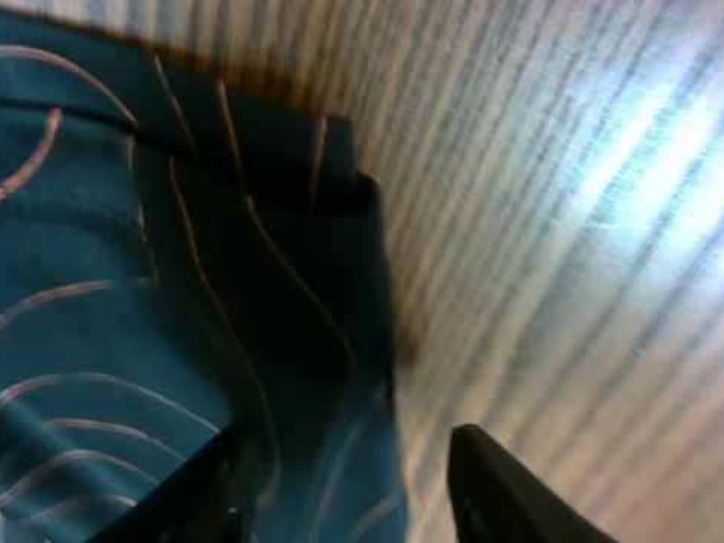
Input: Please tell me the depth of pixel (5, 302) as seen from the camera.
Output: 9.7 cm, roughly.
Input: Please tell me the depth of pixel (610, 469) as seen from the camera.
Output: 12.8 cm, roughly.
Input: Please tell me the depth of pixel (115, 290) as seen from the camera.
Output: 9.6 cm, roughly.
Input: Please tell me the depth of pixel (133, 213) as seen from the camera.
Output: 8.7 cm, roughly.
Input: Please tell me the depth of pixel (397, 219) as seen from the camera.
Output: 9.0 cm, roughly.
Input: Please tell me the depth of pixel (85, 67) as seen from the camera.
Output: 7.4 cm, roughly.
